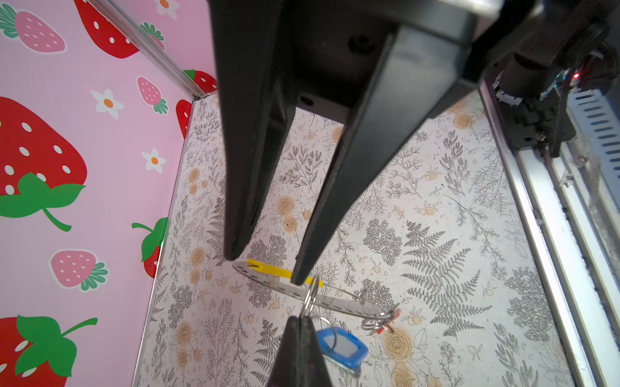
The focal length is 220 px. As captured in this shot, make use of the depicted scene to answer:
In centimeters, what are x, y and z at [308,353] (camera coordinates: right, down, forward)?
(0.3, 4.6, 7.1)

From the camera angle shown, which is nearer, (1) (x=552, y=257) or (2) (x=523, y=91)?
(1) (x=552, y=257)

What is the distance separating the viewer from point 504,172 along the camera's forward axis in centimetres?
32.7

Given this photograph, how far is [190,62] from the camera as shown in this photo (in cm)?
65.5

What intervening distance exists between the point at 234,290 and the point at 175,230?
242 mm

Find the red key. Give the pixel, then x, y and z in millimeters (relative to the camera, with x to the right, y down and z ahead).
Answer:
[397,313], at (142, 151, 315)

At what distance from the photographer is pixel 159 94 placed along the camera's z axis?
0.630 m

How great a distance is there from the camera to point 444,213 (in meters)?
0.341

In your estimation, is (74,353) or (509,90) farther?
(74,353)

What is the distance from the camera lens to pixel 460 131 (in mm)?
369

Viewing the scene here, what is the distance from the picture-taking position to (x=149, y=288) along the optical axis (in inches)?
21.25

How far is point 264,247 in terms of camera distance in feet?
1.452

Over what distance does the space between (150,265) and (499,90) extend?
794 mm

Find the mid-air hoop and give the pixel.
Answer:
(335, 300)

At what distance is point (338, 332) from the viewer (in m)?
0.123

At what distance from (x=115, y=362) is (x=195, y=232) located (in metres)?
0.293

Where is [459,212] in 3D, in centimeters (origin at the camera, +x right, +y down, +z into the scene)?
(24.6, 1.2, 33.3)

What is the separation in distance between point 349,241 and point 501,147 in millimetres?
275

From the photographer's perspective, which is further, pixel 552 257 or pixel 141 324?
pixel 141 324
